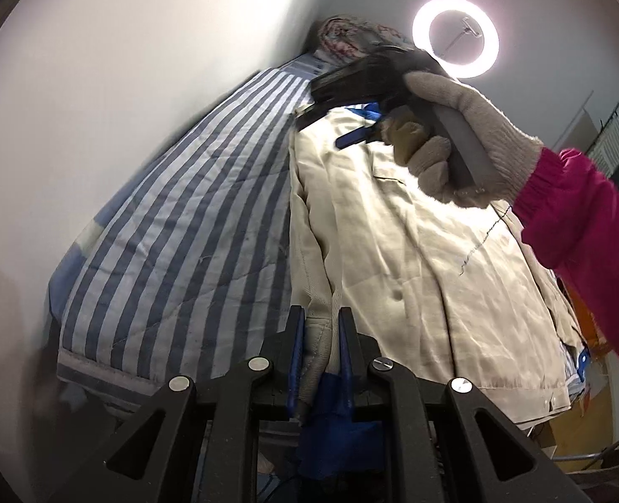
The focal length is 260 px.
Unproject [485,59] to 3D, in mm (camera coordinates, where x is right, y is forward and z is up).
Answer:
(508, 470, 567)

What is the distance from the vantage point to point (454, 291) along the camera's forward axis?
0.27m

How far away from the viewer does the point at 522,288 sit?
1.175 feet

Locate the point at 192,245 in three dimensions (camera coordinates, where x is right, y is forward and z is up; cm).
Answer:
(-9.9, 20.6, 0.5)

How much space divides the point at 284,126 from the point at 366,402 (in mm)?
397

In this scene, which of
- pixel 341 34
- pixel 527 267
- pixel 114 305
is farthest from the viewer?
pixel 341 34

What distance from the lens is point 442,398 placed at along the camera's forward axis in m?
0.06

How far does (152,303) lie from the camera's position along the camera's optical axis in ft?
0.54

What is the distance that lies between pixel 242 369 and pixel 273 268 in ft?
0.49

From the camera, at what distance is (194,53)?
0.783 feet

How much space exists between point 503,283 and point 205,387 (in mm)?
440

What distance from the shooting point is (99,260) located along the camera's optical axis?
0.509 feet

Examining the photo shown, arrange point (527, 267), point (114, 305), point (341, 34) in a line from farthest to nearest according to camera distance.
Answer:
point (341, 34) > point (527, 267) > point (114, 305)

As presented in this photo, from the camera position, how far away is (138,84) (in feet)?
0.57

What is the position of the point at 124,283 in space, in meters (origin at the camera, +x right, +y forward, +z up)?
(-0.140, 0.160, -0.024)

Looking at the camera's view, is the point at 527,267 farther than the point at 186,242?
Yes

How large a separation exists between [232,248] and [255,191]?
80 mm

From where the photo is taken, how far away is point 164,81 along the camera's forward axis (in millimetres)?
215

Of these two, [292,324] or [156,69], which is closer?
[292,324]

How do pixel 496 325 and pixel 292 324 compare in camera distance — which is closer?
pixel 292 324

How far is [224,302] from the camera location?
0.611ft

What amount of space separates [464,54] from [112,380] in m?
0.95

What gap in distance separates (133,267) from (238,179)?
5.79 inches
